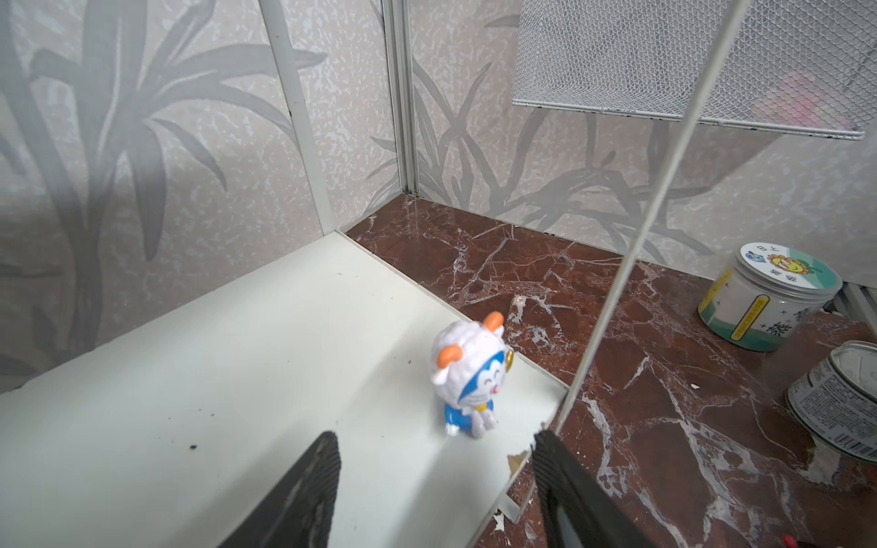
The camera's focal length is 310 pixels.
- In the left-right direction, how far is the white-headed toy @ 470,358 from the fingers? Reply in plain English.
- The horizontal offset in the image from the tool tip to the white-headed toy @ 470,358 is 1.3 centimeters to the right.
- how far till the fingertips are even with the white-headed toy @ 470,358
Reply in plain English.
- In the gripper's forward direction, the gap from the tips to the white-headed toy @ 470,358 measures 2.1 centimeters.
